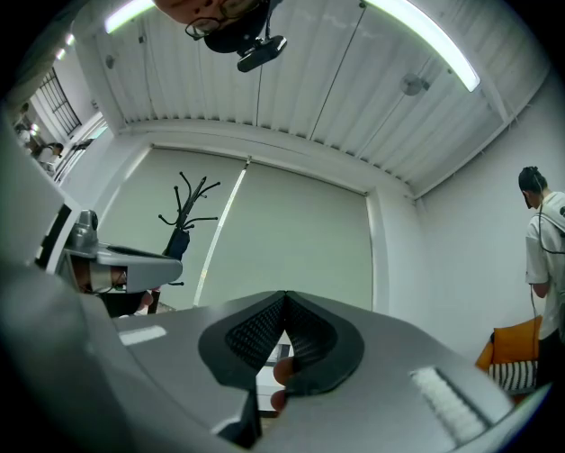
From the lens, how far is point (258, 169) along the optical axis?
1605 mm

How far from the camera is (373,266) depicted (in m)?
1.360

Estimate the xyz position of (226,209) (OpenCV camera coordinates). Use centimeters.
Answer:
(-57.8, -17.5, 133.9)

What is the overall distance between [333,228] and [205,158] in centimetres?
182.8

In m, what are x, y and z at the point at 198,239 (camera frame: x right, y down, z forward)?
(-0.797, 0.121, 1.175)

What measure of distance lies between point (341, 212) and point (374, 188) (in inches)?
27.00

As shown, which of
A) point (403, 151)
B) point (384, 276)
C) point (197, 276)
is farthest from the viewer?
point (403, 151)

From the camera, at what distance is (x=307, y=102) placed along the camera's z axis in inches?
44.86

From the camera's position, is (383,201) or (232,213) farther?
(383,201)

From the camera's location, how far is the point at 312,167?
1.640m

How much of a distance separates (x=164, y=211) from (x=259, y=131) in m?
1.446

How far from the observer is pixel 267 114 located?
1.356 m

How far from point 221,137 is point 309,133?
1.123 m

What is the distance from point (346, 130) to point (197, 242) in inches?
80.14

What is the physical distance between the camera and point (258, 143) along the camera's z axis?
4.974 ft

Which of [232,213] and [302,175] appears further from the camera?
[302,175]

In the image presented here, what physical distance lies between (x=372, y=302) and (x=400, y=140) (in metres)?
1.954

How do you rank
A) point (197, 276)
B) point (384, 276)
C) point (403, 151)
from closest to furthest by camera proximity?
1. point (197, 276)
2. point (384, 276)
3. point (403, 151)

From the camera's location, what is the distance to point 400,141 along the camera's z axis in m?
1.201

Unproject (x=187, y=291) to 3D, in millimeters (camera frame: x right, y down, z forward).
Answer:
(-824, 563, 985)

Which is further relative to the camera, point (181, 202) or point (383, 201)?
point (383, 201)

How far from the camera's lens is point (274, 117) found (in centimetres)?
137.2

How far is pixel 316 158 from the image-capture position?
1.553 m
